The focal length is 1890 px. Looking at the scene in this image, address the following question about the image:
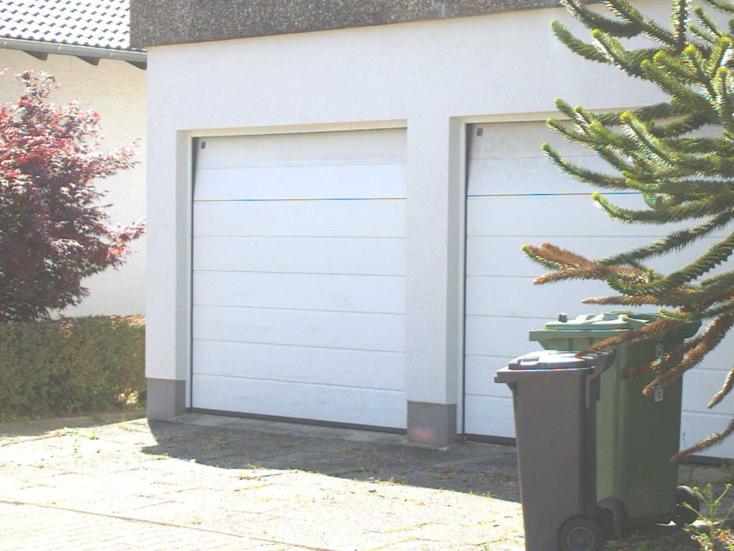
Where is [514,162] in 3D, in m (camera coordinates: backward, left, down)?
(-12.40, -0.97, -0.74)

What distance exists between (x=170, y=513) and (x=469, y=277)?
10.1 ft

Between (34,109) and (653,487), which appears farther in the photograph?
(34,109)

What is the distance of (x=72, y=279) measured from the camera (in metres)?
17.6

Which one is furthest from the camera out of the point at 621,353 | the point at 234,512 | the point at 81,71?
the point at 81,71

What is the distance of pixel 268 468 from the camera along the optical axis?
12.0 metres

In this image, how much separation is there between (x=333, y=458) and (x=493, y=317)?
1.40 m

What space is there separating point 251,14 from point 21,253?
13.2ft

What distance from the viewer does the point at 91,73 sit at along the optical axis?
21.5 meters

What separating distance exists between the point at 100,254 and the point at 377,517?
26.5ft

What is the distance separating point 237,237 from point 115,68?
812 centimetres

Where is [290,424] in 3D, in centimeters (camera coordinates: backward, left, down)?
(-1371, 55, 108)

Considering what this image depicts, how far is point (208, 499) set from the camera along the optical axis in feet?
35.1

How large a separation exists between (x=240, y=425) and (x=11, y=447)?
1.73 meters

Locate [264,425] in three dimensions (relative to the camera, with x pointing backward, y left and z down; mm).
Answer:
(-13896, 749, 1094)

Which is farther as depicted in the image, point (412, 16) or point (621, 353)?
point (412, 16)

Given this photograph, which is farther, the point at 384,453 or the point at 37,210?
the point at 37,210

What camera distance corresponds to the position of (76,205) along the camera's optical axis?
17.8 m

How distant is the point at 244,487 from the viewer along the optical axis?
1117 cm

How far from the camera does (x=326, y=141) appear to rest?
44.6 feet

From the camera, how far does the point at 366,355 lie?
1328 cm

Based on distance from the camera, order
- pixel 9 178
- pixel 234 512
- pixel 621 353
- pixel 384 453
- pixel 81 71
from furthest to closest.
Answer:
pixel 81 71
pixel 9 178
pixel 384 453
pixel 234 512
pixel 621 353

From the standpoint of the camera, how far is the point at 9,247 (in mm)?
16968
